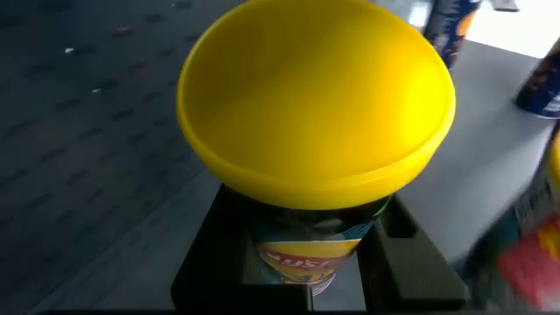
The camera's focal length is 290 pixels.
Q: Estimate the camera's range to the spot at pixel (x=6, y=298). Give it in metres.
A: 0.221 m
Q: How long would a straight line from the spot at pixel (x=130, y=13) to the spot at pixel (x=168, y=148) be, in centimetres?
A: 12.0 cm
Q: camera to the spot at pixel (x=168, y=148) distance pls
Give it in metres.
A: 0.279 m
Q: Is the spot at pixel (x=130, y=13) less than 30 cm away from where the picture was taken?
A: Yes
